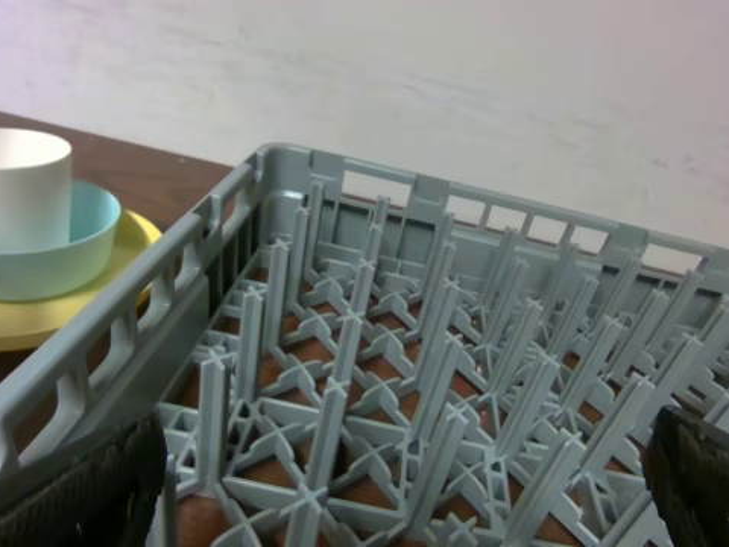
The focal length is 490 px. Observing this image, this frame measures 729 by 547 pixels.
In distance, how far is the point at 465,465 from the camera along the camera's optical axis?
0.940 ft

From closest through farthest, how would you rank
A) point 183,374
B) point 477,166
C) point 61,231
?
point 183,374 < point 61,231 < point 477,166

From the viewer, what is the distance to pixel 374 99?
56.0 centimetres

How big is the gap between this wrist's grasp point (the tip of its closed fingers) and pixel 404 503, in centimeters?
18.0

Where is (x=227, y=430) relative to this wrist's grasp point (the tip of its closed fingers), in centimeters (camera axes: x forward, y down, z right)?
(15.9, 4.5, -7.5)

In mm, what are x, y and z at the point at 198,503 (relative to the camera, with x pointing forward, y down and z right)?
(242, 111, -79)

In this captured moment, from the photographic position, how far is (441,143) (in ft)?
1.882

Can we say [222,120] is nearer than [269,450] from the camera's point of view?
No

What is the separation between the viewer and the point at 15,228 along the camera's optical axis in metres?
0.336

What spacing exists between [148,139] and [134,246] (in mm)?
270

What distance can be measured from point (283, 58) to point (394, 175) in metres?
0.228

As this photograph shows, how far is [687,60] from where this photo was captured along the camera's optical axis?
495 millimetres

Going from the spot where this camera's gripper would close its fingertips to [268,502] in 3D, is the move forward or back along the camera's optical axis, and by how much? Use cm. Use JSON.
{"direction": "forward", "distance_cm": 14.9}

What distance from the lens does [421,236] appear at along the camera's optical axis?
0.439 meters

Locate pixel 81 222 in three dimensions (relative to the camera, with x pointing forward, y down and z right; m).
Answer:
(0.383, -0.038, -0.212)

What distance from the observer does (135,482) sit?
0.086 meters

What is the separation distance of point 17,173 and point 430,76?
15.60 inches

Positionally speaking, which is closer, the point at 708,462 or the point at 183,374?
the point at 708,462

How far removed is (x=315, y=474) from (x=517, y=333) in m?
0.154

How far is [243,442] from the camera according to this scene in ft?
0.887

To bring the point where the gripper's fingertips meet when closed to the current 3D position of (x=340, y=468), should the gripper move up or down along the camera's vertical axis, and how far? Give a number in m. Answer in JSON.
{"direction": "down", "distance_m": 0.071}

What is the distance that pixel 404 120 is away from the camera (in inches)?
22.32

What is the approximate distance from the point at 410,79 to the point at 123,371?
435 mm

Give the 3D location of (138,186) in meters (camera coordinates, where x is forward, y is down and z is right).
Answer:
(0.532, -0.092, -0.236)

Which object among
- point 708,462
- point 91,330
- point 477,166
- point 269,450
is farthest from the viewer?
point 477,166

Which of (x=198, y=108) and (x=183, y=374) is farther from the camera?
(x=198, y=108)

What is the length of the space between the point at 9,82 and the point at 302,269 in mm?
485
